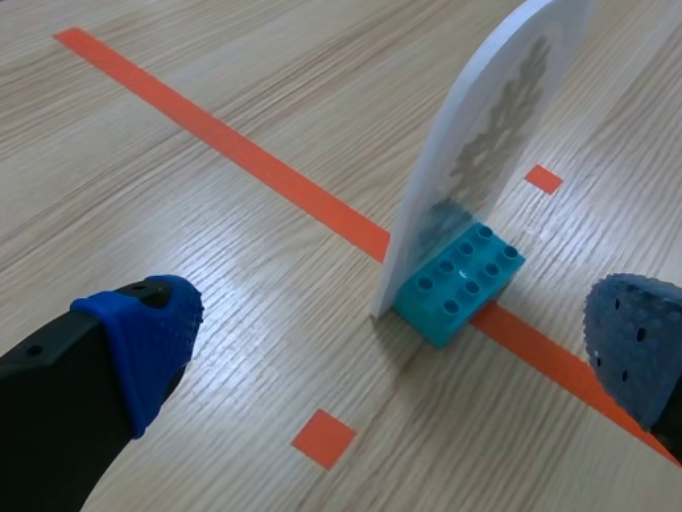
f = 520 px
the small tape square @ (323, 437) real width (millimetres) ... 19
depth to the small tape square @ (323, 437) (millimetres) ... 220
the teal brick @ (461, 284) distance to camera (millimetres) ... 248
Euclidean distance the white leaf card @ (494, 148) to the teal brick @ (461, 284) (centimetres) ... 7.0
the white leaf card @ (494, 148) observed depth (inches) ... 8.0
